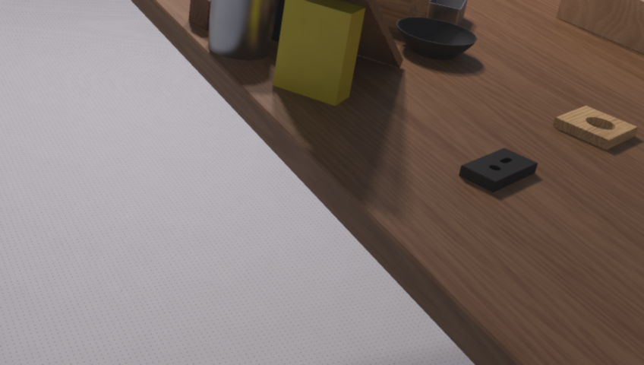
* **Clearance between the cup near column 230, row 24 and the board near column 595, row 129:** 0.299m
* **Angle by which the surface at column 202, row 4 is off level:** 90°
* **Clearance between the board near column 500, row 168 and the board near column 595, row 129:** 0.116m
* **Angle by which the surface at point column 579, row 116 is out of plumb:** 90°
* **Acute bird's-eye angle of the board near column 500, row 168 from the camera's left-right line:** 48°
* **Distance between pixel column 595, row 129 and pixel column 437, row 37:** 0.266m
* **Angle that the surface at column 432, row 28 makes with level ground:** 53°
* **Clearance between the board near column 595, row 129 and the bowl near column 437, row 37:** 0.152m
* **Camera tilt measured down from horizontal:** 26°
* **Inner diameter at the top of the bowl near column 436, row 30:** 0.091m
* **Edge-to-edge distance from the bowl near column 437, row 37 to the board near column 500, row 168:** 0.233m
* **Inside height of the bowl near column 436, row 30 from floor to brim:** 0.022m
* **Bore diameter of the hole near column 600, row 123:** 0.030m
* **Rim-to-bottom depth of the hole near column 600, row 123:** 0.008m
